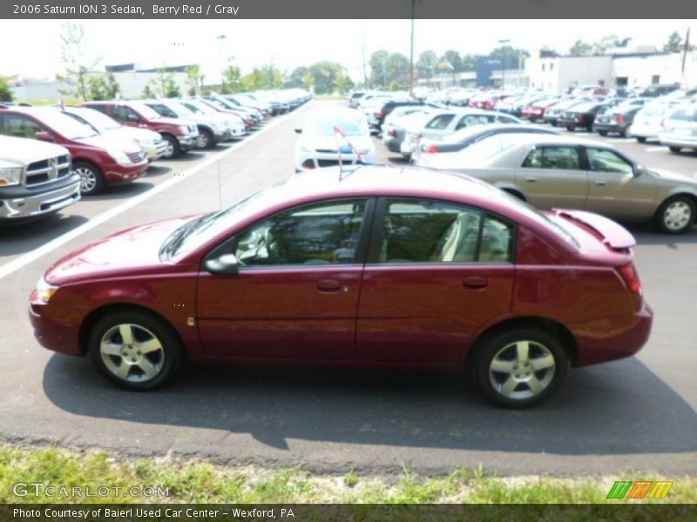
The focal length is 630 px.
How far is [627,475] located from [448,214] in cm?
190

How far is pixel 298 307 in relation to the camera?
4137 millimetres

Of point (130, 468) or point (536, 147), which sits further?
point (536, 147)

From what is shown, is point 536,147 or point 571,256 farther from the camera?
point 536,147

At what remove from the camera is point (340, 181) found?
4.52 meters

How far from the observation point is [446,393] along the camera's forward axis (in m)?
4.50

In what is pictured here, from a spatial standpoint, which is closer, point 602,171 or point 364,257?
point 364,257

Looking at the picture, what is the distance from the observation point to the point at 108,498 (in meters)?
3.25

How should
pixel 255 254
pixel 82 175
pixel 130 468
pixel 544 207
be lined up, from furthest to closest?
1. pixel 82 175
2. pixel 544 207
3. pixel 255 254
4. pixel 130 468

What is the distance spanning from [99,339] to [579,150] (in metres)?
7.90

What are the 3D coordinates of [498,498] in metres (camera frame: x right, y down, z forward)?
(0.79, 1.25, 3.27)

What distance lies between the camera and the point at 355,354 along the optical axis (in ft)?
13.9

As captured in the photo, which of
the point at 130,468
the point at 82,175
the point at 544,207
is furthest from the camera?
the point at 82,175

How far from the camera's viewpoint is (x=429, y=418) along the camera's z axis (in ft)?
13.6

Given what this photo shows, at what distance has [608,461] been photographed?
371 centimetres

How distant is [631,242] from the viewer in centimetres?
449

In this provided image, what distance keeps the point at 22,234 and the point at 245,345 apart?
6.49m

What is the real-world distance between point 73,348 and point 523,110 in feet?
124

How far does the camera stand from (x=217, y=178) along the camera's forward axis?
15180 mm

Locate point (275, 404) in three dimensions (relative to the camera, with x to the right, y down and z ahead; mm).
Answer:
(-501, 987, 4309)

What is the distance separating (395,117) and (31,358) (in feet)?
56.2

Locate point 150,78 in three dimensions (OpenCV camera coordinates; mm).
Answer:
(-16030, -14761, 50594)

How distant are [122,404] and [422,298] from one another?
7.08 ft
